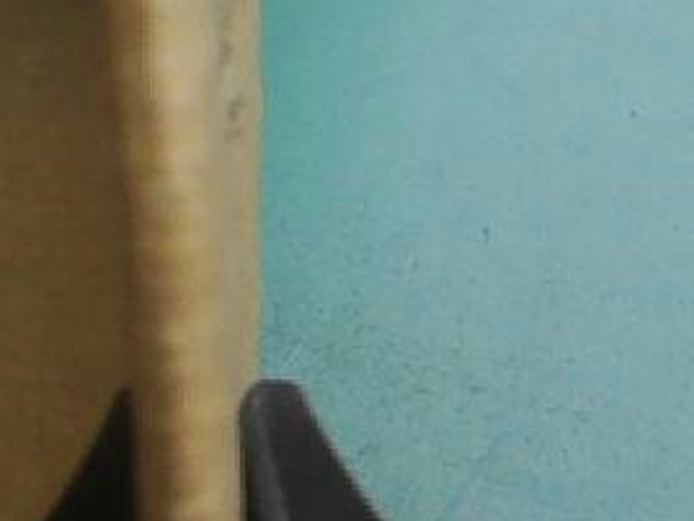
**Is the surface at (434, 254) in excess of 100 cm from the lens?**
No

**Depth-wise, the surface at (367, 3) or the surface at (641, 450): which comes first?**
The surface at (641, 450)

**What's the spatial distance between the surface at (475, 326) and the surface at (664, 388)?**
7 cm

**what's the real distance the surface at (641, 450) to the surface at (434, 254)**
11 cm

**Please report the distance between the lens and the surface at (664, 388).**
52 cm

**Find the distance between the surface at (475, 326) and the camera.**
53 cm

